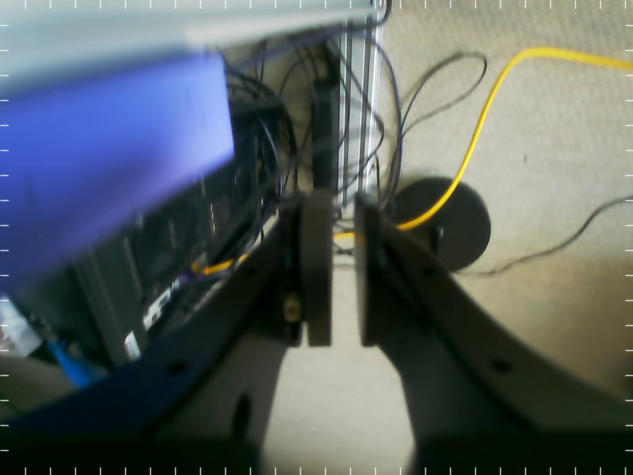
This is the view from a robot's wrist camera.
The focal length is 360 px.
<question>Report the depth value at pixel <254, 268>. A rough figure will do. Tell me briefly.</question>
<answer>Maybe 89 millimetres.</answer>
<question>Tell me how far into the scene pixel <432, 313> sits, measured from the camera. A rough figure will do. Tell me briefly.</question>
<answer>It's roughly 69 millimetres from the lens.</answer>
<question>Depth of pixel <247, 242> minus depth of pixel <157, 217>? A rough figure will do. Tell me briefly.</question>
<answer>That's about 210 millimetres.</answer>
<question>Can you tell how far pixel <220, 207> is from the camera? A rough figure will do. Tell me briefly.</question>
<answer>Roughly 587 millimetres from the viewpoint.</answer>
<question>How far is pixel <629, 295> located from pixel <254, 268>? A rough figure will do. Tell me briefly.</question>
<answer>Straight line: 859 millimetres.</answer>
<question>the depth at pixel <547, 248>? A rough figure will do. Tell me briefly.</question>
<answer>Around 667 millimetres.</answer>
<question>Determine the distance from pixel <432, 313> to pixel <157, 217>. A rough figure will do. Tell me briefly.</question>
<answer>Around 445 millimetres.</answer>
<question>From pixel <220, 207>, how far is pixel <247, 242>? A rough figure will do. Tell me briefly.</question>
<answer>Straight line: 102 millimetres.</answer>
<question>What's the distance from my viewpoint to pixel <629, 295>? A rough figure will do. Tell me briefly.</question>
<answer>It's about 663 millimetres away.</answer>
